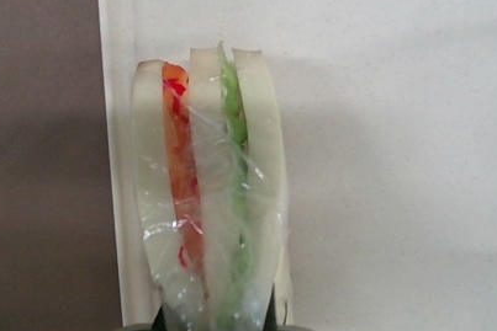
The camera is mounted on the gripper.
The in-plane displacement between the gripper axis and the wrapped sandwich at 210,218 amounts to zero centimetres to the left and four centimetres up.
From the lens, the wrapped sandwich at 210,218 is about fourteen centimetres away.
